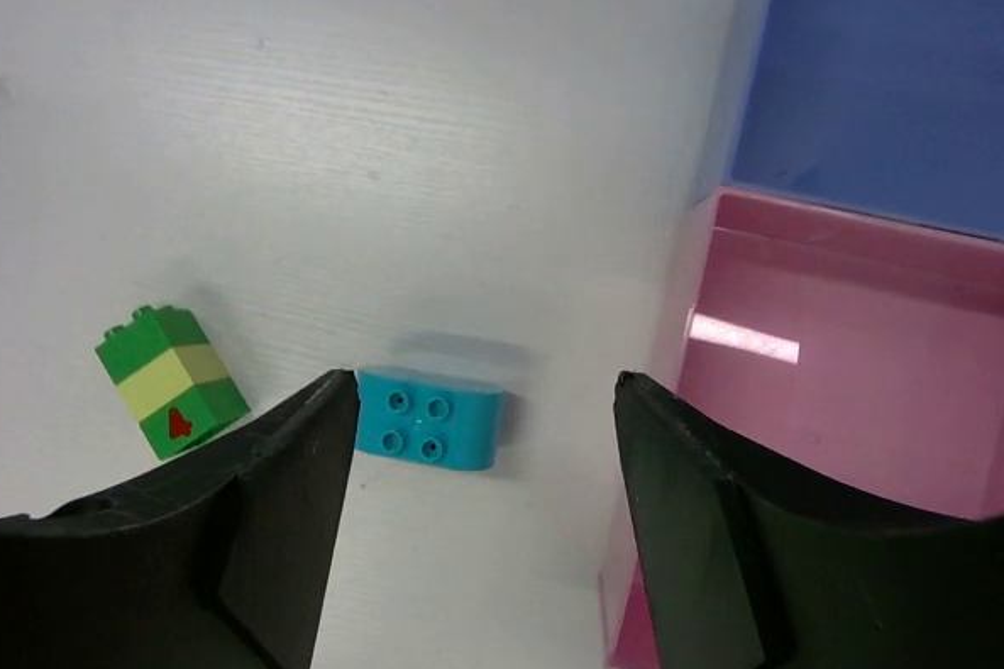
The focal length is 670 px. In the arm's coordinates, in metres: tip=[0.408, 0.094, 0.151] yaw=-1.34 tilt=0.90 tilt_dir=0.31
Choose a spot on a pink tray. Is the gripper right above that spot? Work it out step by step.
Pink tray: at (859, 344)
Going straight down, the gripper lands at: (522, 353)
Error right in the image ≈ 0.140 m
Error up in the image ≈ 0.003 m
Image right, in the arm's axes = (cos(yaw), sin(yaw)) = (cos(-1.34), sin(-1.34)) = (0.229, -0.973)
Image up, in the arm's axes = (-sin(yaw), cos(yaw)) = (0.973, 0.229)
Move = error right · image right + error up · image up = 0.140 · (0.229, -0.973) + 0.003 · (0.973, 0.229) = (0.035, -0.136) m
New position = tip + move = (0.408, 0.094) + (0.035, -0.136) = (0.443, -0.042) m
Length of the move = √(0.035² + (-0.136)²) = 0.140 m
Lined up (within 0.02 m)? 0.140 ≥ 0.02, so no
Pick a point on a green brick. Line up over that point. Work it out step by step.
Green brick: at (159, 329)
Going straight down, the gripper lands at: (522, 353)
Error right in the image ≈ -0.152 m
Error up in the image ≈ 0.011 m
Image right, in the arm's axes = (cos(yaw), sin(yaw)) = (cos(-1.34), sin(-1.34)) = (0.229, -0.973)
Image up, in the arm's axes = (-sin(yaw), cos(yaw)) = (0.973, 0.229)
Move = error right · image right + error up · image up = -0.152 · (0.229, -0.973) + 0.011 · (0.973, 0.229) = (-0.024, 0.150) m
New position = tip + move = (0.408, 0.094) + (-0.024, 0.150) = (0.384, 0.244) m
Length of the move = √((-0.024)² + 0.150²) = 0.152 m
Lined up already (within 0.02 m)? 0.152 ≥ 0.02, so no
